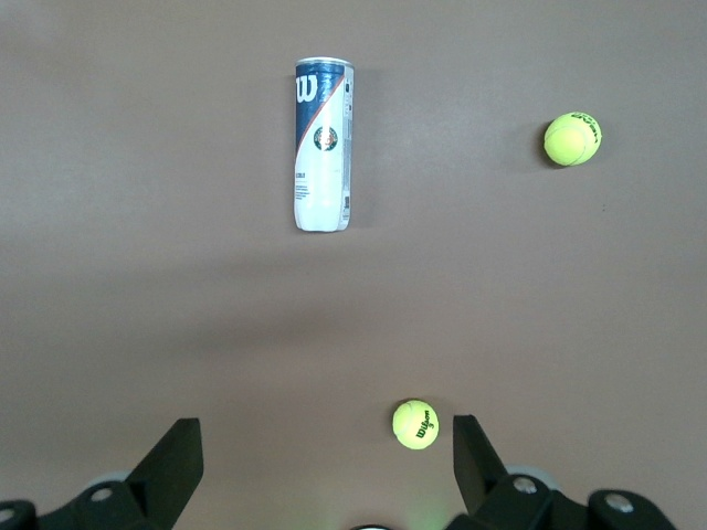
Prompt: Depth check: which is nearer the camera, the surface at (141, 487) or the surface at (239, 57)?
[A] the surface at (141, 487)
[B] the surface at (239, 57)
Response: A

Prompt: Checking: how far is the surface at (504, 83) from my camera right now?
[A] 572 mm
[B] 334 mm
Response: A

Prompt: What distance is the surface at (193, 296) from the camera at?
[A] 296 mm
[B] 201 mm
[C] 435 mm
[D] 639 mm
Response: D

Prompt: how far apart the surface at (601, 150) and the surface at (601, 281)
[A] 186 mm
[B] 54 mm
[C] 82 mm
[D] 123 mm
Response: A

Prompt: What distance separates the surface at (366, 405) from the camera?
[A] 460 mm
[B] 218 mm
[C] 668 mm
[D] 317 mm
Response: C

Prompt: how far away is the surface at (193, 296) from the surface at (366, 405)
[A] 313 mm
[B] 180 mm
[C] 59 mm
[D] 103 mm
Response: A

